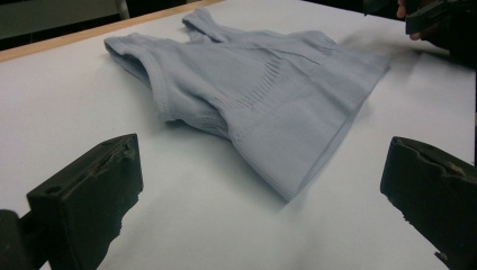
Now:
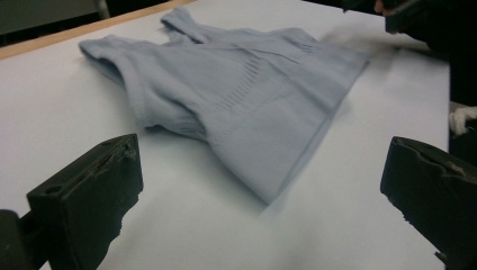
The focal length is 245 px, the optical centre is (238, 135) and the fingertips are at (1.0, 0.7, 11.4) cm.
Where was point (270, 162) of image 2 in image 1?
[290, 160]
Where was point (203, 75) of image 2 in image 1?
[224, 73]
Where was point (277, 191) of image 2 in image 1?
[297, 189]
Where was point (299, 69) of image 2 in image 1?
[320, 70]
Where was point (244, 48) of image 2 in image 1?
[266, 48]
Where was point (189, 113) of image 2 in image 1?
[211, 108]
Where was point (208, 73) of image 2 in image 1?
[230, 71]
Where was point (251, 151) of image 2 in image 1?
[272, 148]
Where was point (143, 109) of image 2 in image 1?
[166, 103]
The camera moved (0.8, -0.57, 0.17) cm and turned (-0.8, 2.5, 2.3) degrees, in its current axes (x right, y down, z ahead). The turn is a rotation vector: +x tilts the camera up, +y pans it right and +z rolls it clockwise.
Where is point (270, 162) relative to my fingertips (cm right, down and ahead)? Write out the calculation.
Same point in image 1: (290, 160)
Lens distortion: small
Corrected for the turn = (290, 160) rotated by (0.8, -2.5, -2.3) degrees = (280, 154)
Shift in x = 280 - 270 = 10 px
Pixels from centre = 280 - 238 = 42 px
Depth = (focal length × move right - pixels from centre × move ahead) / shift = (245 × 0.8 - 42 × 0.17) / 10 = (196 - 7.14) / 10 = 188.86 / 10 = 18.9 cm
Right of the camera = (x - centre x) × depth / focal length = (270 - 238) × 18.9 / 245 = 2.5 cm
Down from the camera = (y - centre y) × depth / focal length = (162 - 135) × 18.9 / 245 = 2.1 cm
From the fingertips = (right, down, depth) - fingertips = (2.5, 2.1, 18.9) - (1.0, 0.7, 11.4) = (1.5, 1.4, 7.5) cm
If I closed now, would that point be between the fingertips? no
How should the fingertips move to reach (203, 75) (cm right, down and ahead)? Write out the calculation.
Same point in image 1: (224, 73)
Lens distortion: small
Corrected for the turn = (224, 73) rotated by (0.8, -2.5, -2.3) degrees = (211, 70)
Shift in x = 211 - 203 = 8 px, too small to triangulate
Depth by eye ≈ 23.9 cm
Right of the camera = (x - centre x) × depth / focal length = (203 - 238) × 23.9 / 245 = -3.4 cm
Down from the camera = (y - centre y) × depth / focal length = (75 - 135) × 23.9 / 245 = -5.9 cm
From the fingertips = (right, down, depth) - fingertips = (-3.4, -5.9, 23.9) - (1.0, 0.7, 11.4) = (-4.4, -6.6, 12.5) cm
If I closed now, would that point be between the fingertips? no
